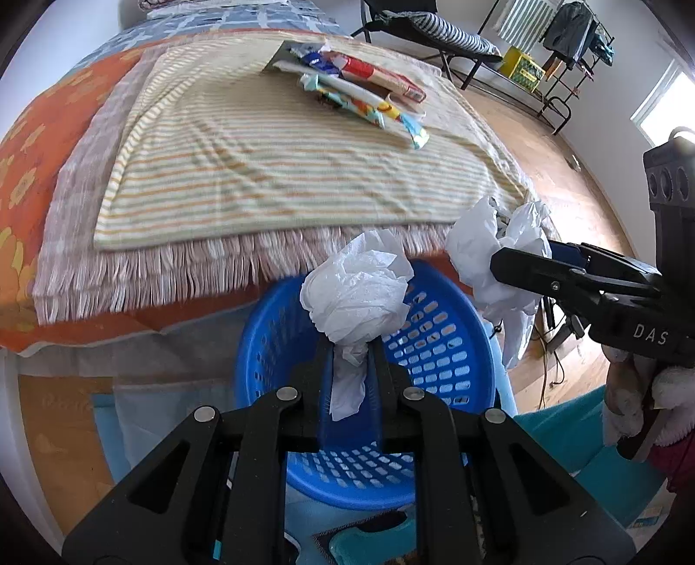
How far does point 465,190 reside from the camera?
27.3 cm

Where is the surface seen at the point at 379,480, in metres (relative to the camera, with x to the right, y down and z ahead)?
(0.031, 0.206, 0.210)

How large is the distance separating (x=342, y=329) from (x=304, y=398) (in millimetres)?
35

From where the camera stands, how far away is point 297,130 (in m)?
0.23

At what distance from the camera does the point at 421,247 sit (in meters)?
0.22

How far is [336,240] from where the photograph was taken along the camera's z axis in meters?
0.20

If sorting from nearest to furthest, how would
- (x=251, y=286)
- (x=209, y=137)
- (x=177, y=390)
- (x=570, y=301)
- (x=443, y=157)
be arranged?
1. (x=570, y=301)
2. (x=251, y=286)
3. (x=209, y=137)
4. (x=443, y=157)
5. (x=177, y=390)

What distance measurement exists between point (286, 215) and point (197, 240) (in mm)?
66

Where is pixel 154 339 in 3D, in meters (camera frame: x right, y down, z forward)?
(-0.336, 0.112, 0.366)

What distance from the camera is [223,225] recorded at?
170mm

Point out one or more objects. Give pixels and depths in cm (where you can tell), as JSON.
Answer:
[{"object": "clothes rack", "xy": [570, 93]}, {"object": "red packet", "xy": [374, 72], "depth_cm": 26.2}, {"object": "crumpled white tissue", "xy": [356, 287], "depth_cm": 11.3}, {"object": "colourful wrapper", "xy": [367, 110], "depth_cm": 25.6}, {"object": "blue perforated basket", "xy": [438, 348], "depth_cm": 31.9}, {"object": "crumpled white plastic bag", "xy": [491, 243], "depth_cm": 13.0}]

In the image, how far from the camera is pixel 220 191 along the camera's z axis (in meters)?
0.18

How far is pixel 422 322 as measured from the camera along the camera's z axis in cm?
33.0

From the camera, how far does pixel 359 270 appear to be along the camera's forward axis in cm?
12.2

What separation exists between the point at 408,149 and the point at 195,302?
0.25 m

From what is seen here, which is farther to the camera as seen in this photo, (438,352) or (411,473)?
(438,352)

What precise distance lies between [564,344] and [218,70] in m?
1.09

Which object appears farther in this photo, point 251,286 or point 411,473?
point 411,473
